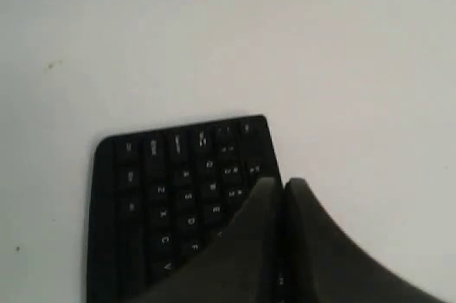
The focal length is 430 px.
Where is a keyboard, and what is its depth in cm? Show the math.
Location: (170, 186)
Opposite edges: (88, 241), (263, 117)
Size in pixels = sqrt((263 - 88)^2 + (241 - 117)^2) = 214 px
True size ≈ 16.0 cm
Depth = focal length * true size / size in pixels = 430 * 16.0 / 214 = 32.1 cm
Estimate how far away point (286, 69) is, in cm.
42.1
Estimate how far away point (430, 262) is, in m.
0.340
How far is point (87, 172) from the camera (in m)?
0.336
